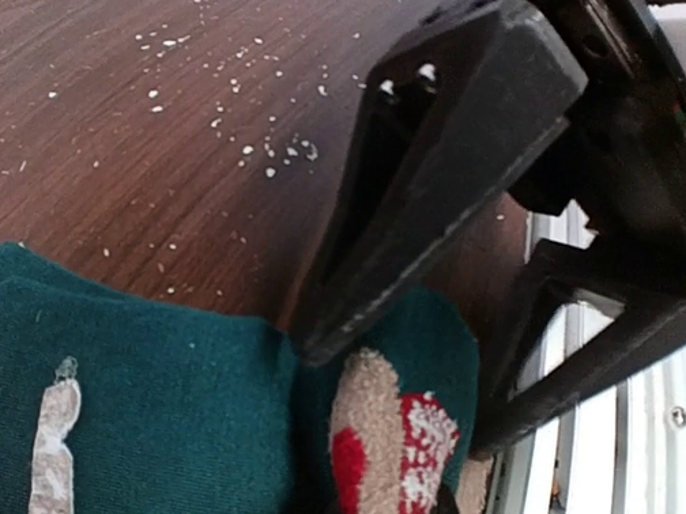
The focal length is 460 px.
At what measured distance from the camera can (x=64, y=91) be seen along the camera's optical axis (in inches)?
5.91

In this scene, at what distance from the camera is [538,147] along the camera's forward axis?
71mm

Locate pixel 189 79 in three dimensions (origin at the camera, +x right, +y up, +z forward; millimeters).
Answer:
(-65, 74, 175)

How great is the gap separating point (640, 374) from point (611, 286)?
9.0 centimetres

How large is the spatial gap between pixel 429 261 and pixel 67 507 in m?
0.091

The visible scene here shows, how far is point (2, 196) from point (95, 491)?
0.316 ft

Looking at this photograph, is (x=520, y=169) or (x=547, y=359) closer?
(x=520, y=169)

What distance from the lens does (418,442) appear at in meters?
0.079

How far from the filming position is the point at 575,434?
0.137 meters

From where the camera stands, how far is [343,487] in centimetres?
7.6

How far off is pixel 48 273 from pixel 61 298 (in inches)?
0.51

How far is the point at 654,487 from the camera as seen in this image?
5.13 inches

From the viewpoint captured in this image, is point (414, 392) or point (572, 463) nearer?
point (414, 392)

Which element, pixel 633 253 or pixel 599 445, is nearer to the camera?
pixel 633 253

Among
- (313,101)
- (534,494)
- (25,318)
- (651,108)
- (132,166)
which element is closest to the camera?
(651,108)

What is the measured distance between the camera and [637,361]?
0.312ft

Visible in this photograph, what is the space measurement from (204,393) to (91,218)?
0.068m

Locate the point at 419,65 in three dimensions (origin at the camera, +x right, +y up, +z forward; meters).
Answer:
(0.016, 0.041, 0.091)

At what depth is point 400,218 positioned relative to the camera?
7.8 cm

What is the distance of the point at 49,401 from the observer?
8.6cm

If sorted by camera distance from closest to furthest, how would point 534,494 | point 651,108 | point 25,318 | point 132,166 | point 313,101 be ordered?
point 651,108
point 25,318
point 534,494
point 132,166
point 313,101

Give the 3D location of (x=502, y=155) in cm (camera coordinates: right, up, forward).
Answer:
(2.6, 1.7, 7.1)
